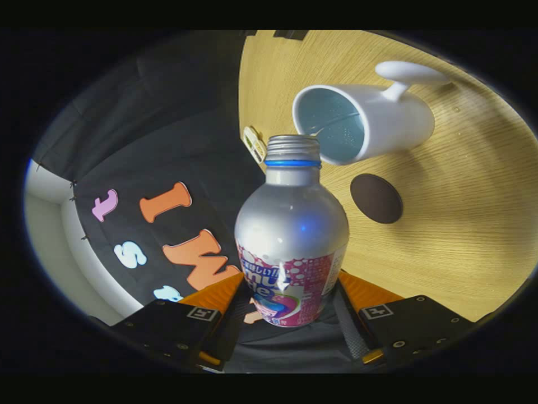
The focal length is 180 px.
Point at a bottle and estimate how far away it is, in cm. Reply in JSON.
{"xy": [291, 225], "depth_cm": 8.3}
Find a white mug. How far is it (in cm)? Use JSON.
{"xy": [367, 121], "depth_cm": 7.3}
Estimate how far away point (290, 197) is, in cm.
8.8
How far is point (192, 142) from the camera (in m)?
0.658
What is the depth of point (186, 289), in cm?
67.7
